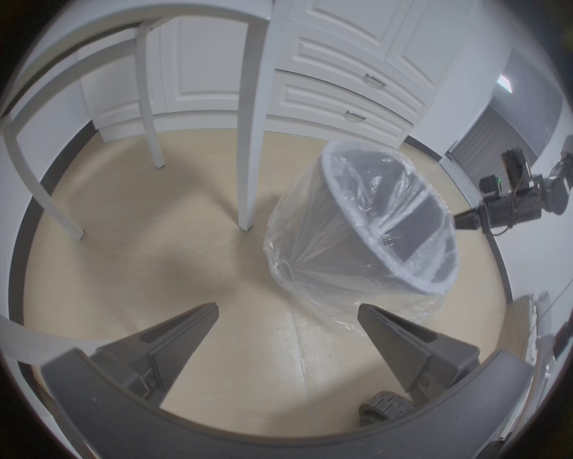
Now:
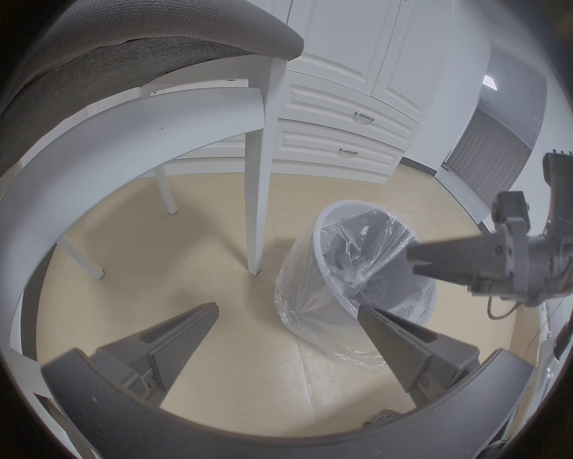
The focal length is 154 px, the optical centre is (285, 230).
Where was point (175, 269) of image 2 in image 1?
[158, 224]
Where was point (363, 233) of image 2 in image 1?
[374, 183]
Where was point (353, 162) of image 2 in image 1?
[359, 128]
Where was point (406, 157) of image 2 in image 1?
[412, 137]
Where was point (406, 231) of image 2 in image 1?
[423, 185]
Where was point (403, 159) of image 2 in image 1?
[409, 137]
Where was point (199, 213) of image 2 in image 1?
[189, 166]
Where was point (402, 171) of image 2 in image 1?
[406, 150]
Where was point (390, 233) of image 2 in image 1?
[405, 185]
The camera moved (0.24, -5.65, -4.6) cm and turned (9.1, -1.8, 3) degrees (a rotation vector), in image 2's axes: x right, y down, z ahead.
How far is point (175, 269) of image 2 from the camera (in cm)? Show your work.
In image 1: (158, 224)
Lens distortion: too large to triangulate
Estimated depth ≈ 36.3 cm
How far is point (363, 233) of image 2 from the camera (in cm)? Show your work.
In image 1: (374, 183)
Lens distortion: too large to triangulate
Estimated depth ≈ 27.6 cm
